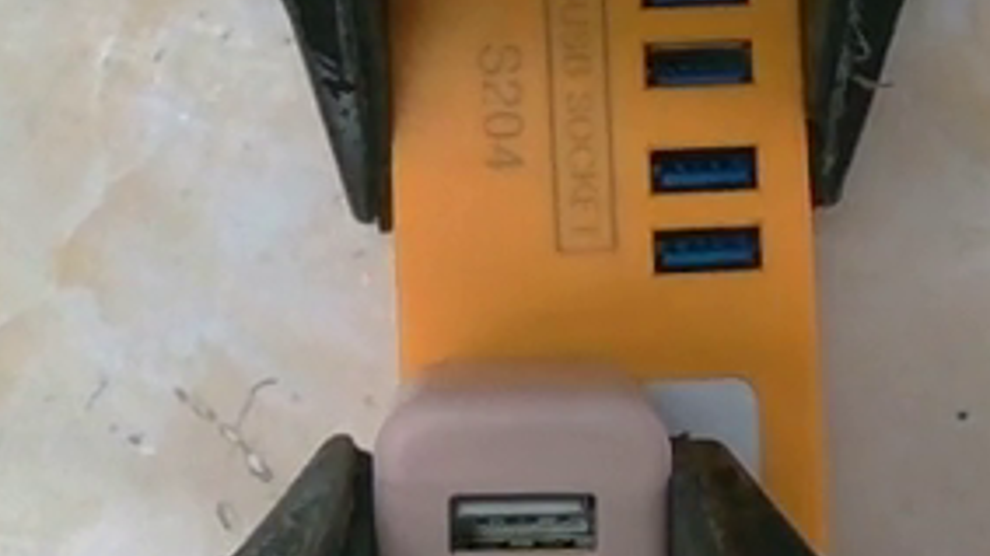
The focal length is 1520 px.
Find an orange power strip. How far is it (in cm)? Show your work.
Position in the image: (599, 152)
Edges: (398, 217), (806, 197)
Apparent size = sqrt((806 - 398)^2 + (217 - 197)^2) = 408 px
Real size: about 4.7 cm
Depth = focal length * real size / apparent size = 1520 * 4.7 / 408 = 17.5 cm
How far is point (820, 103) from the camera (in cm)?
17.5
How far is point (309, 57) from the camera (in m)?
0.163
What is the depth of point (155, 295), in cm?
20.4
